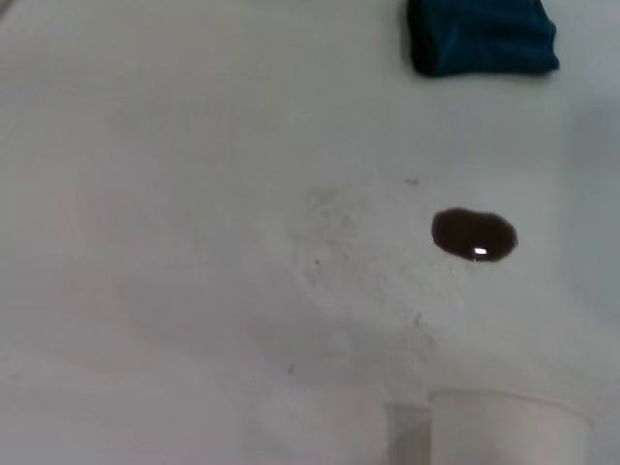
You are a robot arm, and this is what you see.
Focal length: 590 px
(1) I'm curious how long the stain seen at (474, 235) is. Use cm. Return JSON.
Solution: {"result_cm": 5.4}
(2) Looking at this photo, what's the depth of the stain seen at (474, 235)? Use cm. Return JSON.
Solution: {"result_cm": 36.8}
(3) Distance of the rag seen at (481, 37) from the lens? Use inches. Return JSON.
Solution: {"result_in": 17.2}
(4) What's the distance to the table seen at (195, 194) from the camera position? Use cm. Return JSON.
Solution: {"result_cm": 37.1}
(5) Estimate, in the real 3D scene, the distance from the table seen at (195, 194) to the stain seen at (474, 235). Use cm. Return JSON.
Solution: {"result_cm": 17.6}
